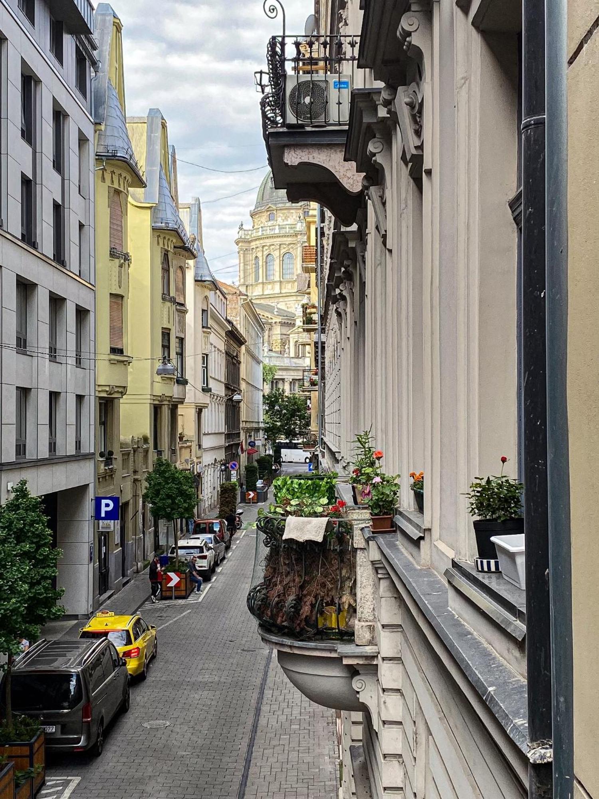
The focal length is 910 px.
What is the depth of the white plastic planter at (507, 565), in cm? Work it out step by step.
Endpoints: (521, 534), (522, 590)
Real size ≈ 20.1 cm
Apparent size = sqrt((522 - 521)^2 + (590 - 534)^2) = 56 px
Distance from the camera = focal length * real size / apparent size = 910 * 20.1 / 56 = 326.6 cm
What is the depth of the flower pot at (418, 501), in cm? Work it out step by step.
Endpoints: (417, 489), (422, 513)
Real size ≈ 17.5 cm
Apparent size = sqrt((422 - 417)^2 + (513 - 489)^2) = 25 px
Distance from the camera = focal length * real size / apparent size = 910 * 17.5 / 25 = 637.0 cm
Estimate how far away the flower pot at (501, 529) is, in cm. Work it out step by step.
Endpoints: (474, 532), (523, 532)
Real size ≈ 20.0 cm
Apparent size = 523 - 474 = 49 px
Distance from the camera = focal length * real size / apparent size = 910 * 20.0 / 49 = 371.4 cm
